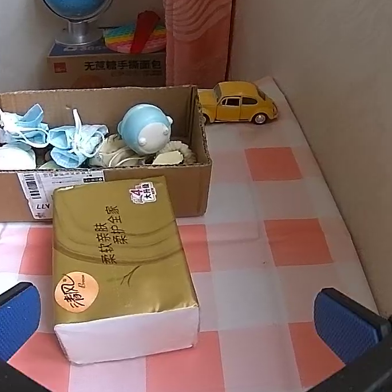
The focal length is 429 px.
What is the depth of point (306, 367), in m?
0.290
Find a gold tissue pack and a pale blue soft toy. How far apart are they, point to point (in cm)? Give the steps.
Gold tissue pack: pixel (120, 262), depth: about 29.0 cm
Pale blue soft toy: pixel (145, 130), depth: about 38.7 cm
Difference in the image plane: about 10.4 cm
Depth difference = 38.7 - 29.0 = 9.7 cm
Straight-line distance = sqrt(difference in the image plane^2 + depth difference^2) = sqrt(10.4^2 + 9.7^2) = 14.2 cm
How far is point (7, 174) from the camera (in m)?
0.348
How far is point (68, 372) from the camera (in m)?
0.286
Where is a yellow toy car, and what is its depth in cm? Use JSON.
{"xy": [239, 105], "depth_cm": 51.1}
